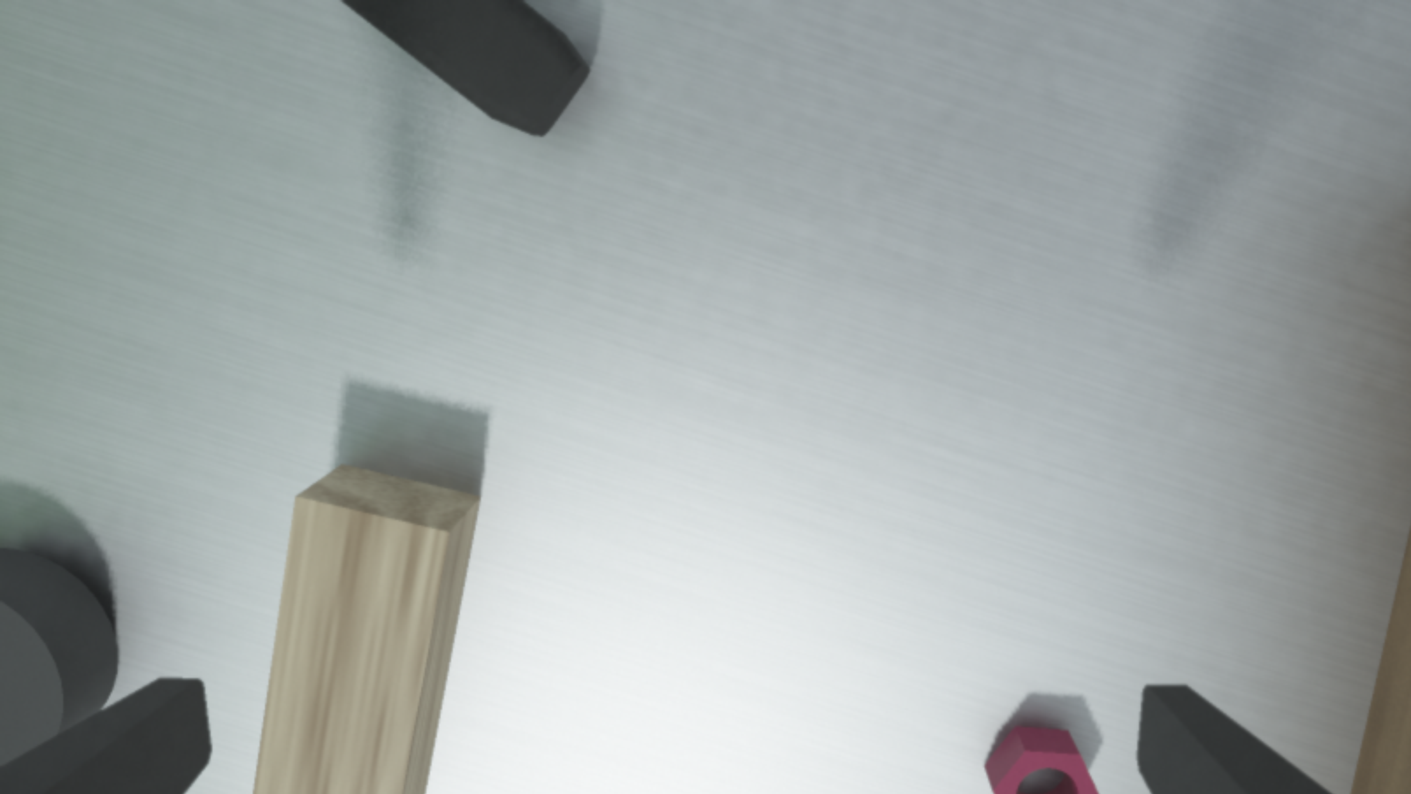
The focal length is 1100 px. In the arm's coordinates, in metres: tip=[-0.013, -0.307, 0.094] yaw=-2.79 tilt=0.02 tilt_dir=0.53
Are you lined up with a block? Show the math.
Block: at (360, 656)
Going straight down, the gripper lands at: (707, 538)
Offset right in the picture ≈ -0.054 m
Offset up in the picture ≈ -0.013 m
Picture right, in the arm's axes = (cos(yaw), sin(yaw)) = (cos(-2.79), sin(-2.79)) = (-0.939, -0.344)
Picture up, in the arm's axes = (-sin(yaw), cos(yaw)) = (0.344, -0.939)
Move = offset right × picture right + offset up × picture up = -0.054 × (-0.939, -0.344) + (-0.013) × (0.344, -0.939) = (0.046, 0.031) m
New position = tip + move = (-0.013, -0.307) + (0.046, 0.031) = (0.033, -0.276) m
Distance to move = √(0.046² + 0.031²) = 0.055 m
Lined up (within 0.02 m)? 0.055 ≥ 0.02, so no
